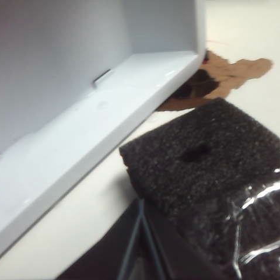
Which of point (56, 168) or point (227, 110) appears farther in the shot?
point (56, 168)

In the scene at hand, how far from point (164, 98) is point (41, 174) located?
0.10 metres

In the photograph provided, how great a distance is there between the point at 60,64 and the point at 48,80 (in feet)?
0.05

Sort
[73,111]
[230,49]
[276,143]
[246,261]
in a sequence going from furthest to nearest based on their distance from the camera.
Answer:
1. [230,49]
2. [73,111]
3. [276,143]
4. [246,261]

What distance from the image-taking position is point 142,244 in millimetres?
71

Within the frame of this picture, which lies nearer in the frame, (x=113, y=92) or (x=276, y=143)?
(x=276, y=143)

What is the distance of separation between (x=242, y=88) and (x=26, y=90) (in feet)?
0.52

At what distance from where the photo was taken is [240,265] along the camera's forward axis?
3.48 inches

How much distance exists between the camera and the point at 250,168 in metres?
0.11

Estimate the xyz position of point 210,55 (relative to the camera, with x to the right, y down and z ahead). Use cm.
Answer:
(6.5, -7.9, 24.7)

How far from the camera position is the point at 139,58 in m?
0.23

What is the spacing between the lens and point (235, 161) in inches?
4.58

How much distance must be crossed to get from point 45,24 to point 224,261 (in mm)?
161

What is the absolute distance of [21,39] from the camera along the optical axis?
15.9 centimetres

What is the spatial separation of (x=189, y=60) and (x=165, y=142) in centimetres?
10.5

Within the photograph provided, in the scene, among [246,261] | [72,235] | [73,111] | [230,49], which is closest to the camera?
[246,261]

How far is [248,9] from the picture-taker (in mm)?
284

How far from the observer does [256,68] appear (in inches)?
8.62

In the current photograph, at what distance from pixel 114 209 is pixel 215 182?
0.237ft

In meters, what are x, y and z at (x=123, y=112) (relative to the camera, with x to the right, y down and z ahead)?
(-0.012, -0.020, 0.193)

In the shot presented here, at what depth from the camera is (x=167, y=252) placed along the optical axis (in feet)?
0.21

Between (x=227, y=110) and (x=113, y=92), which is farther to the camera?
(x=113, y=92)

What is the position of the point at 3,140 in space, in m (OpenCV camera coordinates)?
(-0.090, 0.000, 0.175)
